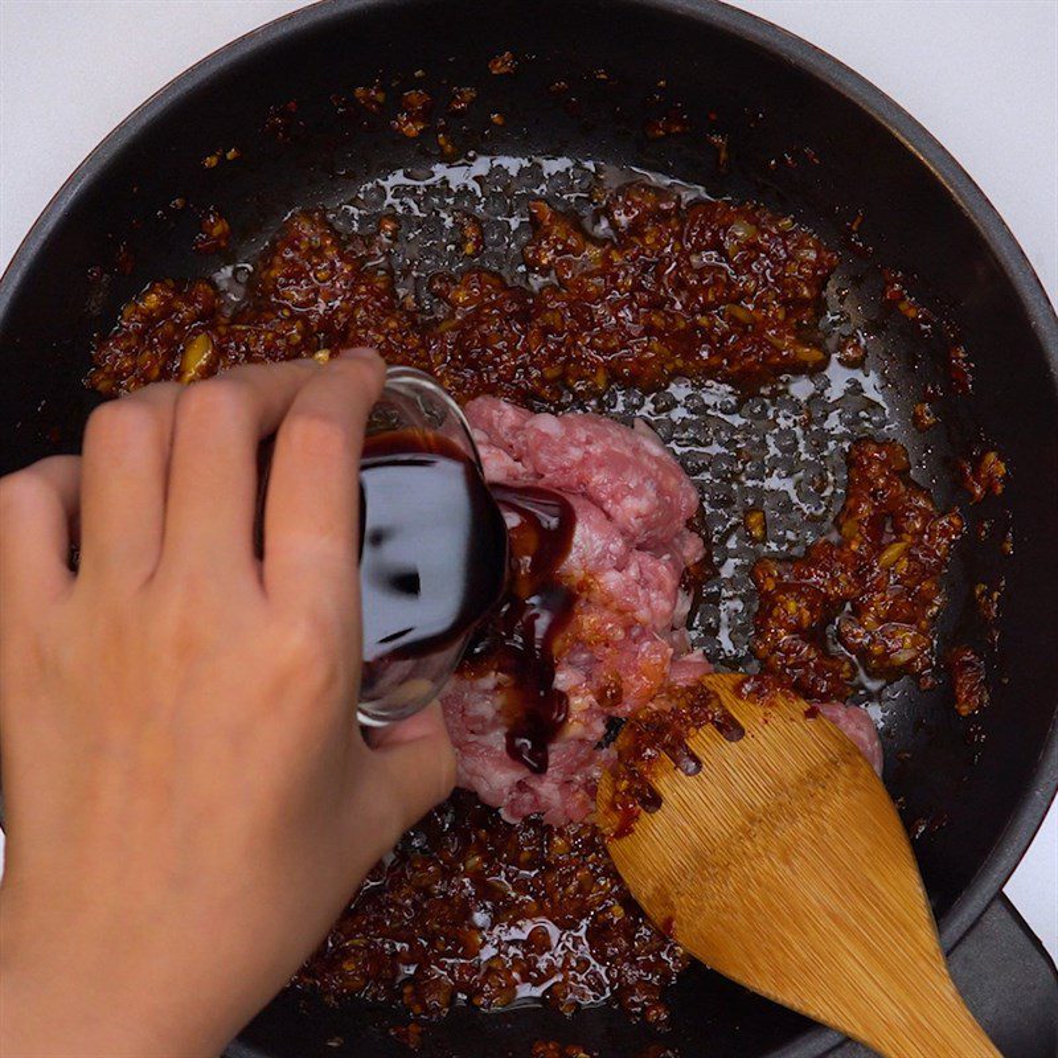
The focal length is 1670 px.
<question>What does the small glass bowl at column 439, row 664 measure lengthwise, in mm? A rough figure will do. Tell me briefly.</question>
<answer>Looks like 74 millimetres.</answer>
<question>From the pink minced pork at column 605, row 607, how far is the small glass bowl at column 439, row 664, in mm? A rough figure will do. Tell me briefly.</question>
<answer>About 68 millimetres apart.</answer>
<question>Which of the small glass bowl at column 439, row 664 and the pink minced pork is the camera farther from? Answer in a sentence.</question>
<answer>The pink minced pork is further.</answer>
